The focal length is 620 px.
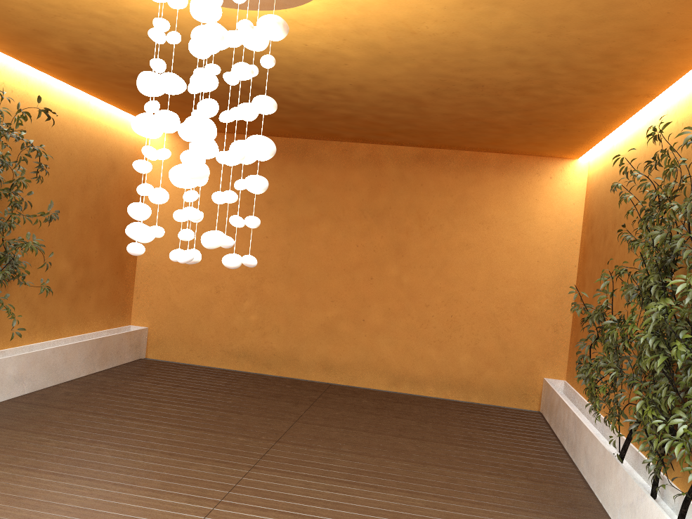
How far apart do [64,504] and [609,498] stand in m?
3.53

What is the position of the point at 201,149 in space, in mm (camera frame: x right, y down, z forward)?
(-744, -570, 3223)

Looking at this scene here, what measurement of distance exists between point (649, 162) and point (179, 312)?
19.2ft

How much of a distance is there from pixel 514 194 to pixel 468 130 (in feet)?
4.62

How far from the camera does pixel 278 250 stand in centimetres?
786

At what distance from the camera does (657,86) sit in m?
4.36

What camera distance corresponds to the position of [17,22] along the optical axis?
4.41 m

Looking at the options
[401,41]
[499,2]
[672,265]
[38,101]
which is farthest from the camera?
[38,101]

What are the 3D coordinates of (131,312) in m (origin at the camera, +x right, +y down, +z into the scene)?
(-2.81, 0.70, 8.16)

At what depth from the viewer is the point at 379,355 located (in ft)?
25.1

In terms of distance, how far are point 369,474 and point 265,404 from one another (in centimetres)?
198

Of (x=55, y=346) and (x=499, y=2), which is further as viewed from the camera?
(x=55, y=346)

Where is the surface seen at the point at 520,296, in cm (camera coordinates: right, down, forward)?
(208, 43, 739)

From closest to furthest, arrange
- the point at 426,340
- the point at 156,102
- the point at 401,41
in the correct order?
the point at 156,102, the point at 401,41, the point at 426,340

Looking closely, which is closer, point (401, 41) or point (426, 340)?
point (401, 41)

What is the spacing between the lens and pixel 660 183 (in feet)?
15.5

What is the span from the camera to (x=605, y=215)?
20.5ft

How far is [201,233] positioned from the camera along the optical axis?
26.3 ft

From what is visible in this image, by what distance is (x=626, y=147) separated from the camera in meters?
5.76

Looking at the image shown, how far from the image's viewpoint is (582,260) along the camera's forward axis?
711 centimetres

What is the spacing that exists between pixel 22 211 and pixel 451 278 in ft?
15.3

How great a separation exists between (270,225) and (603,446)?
4.73m
